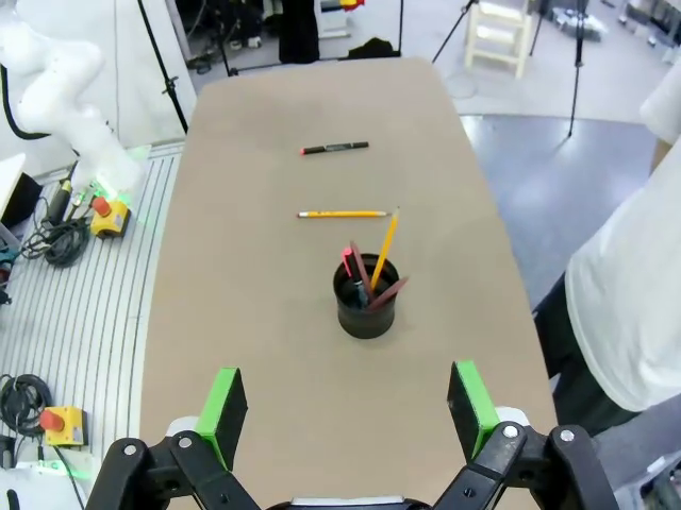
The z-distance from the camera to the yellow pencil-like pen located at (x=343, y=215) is 64.8 centimetres.
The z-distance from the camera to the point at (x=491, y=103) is 220.9 centimetres.
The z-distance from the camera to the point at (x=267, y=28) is 280.2 centimetres.
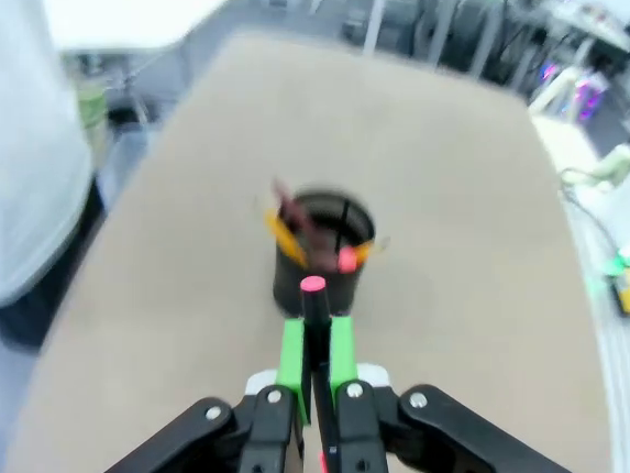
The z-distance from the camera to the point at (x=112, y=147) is 158.0 centimetres.
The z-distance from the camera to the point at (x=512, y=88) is 218.8 centimetres.
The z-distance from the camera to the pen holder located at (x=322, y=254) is 30.8 centimetres.
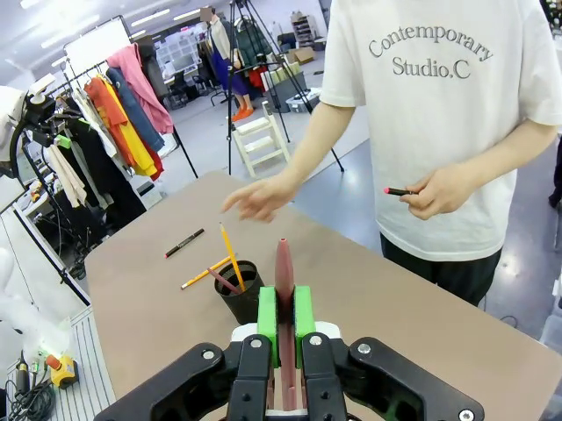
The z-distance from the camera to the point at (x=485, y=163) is 45.3 centimetres.
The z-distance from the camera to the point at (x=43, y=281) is 164.9 centimetres.
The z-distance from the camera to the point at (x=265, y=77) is 401.2 centimetres.
